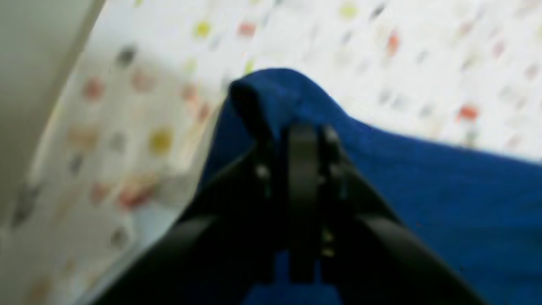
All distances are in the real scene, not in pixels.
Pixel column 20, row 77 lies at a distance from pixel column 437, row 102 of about 22.9 cm.
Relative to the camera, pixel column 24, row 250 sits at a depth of 16.2 cm.
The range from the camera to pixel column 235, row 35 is 21.9 cm.
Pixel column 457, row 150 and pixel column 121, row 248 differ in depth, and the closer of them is pixel column 121, row 248.
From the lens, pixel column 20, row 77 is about 19.8 cm away.
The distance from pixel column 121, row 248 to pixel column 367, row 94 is 15.4 cm.
